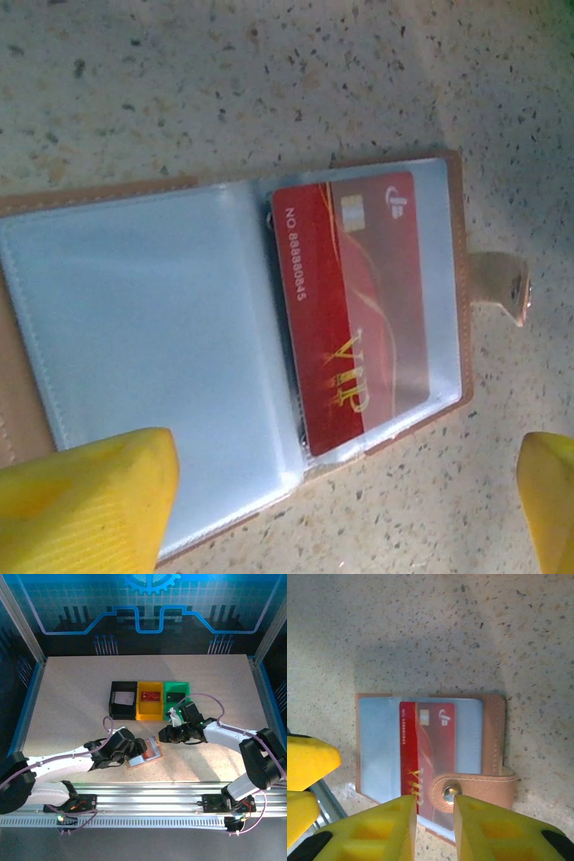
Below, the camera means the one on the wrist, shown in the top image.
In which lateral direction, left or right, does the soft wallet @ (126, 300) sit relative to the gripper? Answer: Confirmed: left.
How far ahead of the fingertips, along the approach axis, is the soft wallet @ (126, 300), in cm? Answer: 3.1 cm or so.
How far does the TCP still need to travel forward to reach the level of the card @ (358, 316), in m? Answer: 0.063 m forward.
